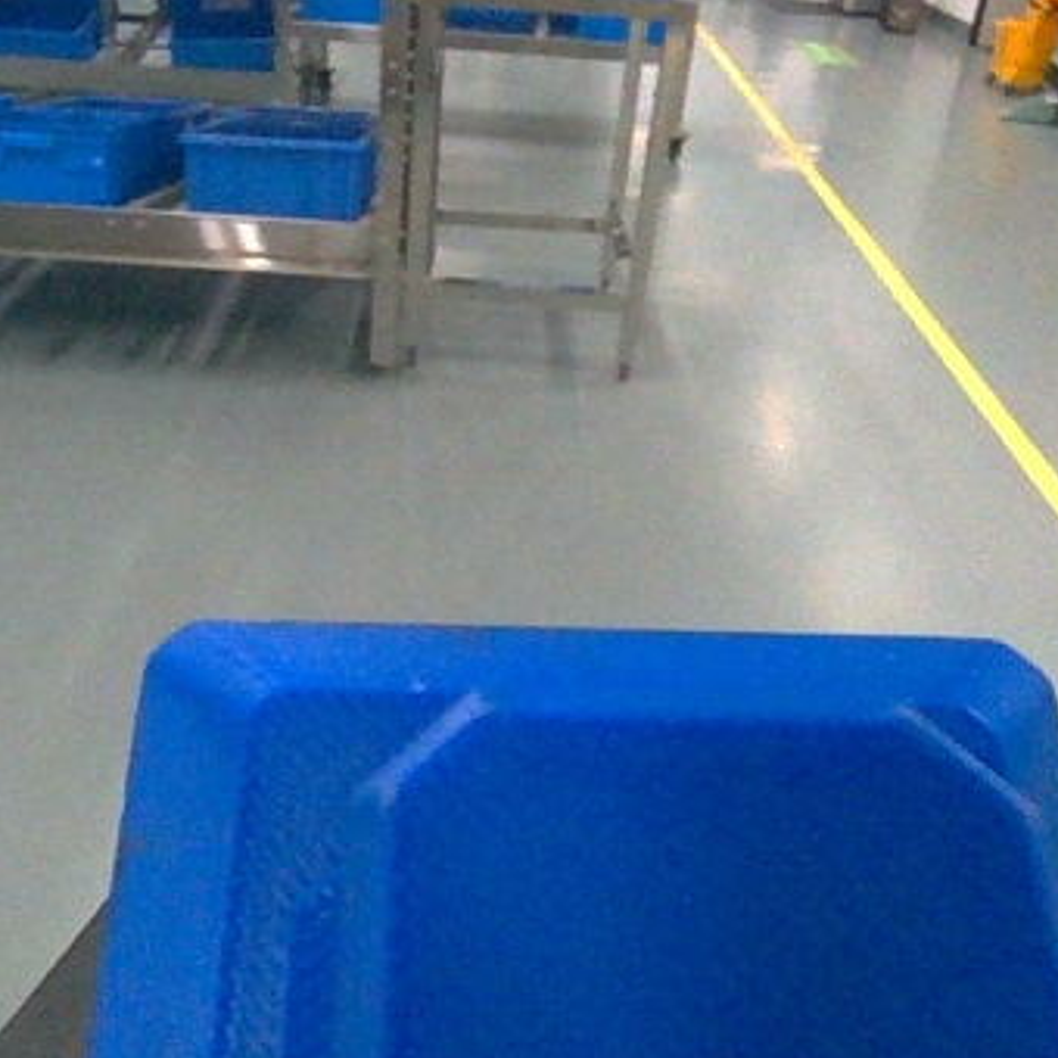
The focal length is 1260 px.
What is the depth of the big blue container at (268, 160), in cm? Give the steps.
True size ≈ 35.9 cm
Edge pixels: (187, 156), (373, 167)
Size in pixels = √((373 − 187)² + (167 − 156)²) = 186 px
Distance from the camera = focal length × true size / size in pixels = 1260 × 35.9 / 186 = 243.2 cm
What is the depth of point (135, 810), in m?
0.068
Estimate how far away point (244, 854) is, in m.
0.065
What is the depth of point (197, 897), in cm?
6.5
